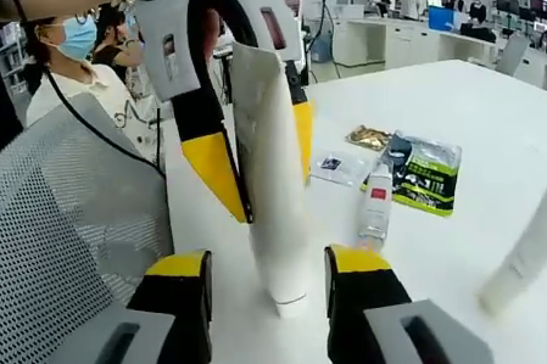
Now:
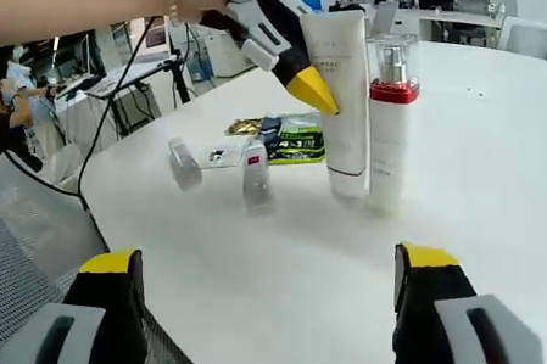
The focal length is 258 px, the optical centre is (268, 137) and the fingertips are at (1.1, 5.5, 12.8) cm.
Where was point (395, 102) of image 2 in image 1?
out of view
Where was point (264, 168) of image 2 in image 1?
[387, 208]
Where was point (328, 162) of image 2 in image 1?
[452, 222]
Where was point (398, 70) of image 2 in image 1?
out of view
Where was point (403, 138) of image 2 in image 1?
out of view
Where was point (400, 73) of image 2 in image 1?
out of view
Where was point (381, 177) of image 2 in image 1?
[512, 275]
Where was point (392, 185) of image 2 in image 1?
[516, 288]
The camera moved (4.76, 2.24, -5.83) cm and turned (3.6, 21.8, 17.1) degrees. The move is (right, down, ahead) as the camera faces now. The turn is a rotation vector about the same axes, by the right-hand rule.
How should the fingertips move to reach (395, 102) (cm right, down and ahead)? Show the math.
Same point in image 1: out of view, so can't triangulate
Estimated depth ≈ 17.7 cm
Right of the camera ≈ 9.6 cm
Down from the camera ≈ -2.6 cm
Offset = (right, down, depth) − fingertips = (9.6, -2.6, 17.7) − (1.1, 5.5, 12.8) = (8.5, -8.1, 4.9) cm
Between the fingers? no
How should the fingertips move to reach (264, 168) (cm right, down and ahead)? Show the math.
Same point in image 1: (387, 208)
Lens distortion: too large to triangulate
Estimated depth ≈ 30.8 cm
Right of the camera = (x − centre x) × depth / focal length = (264 − 268) × 30.8 / 258 = -0.5 cm
Down from the camera = (y − centre y) × depth / focal length = (168 − 137) × 30.8 / 258 = 3.7 cm
Offset = (right, down, depth) − fingertips = (-0.5, 3.7, 30.8) − (1.1, 5.5, 12.8) = (-1.6, -1.8, 18.0) cm
Between the fingers? no
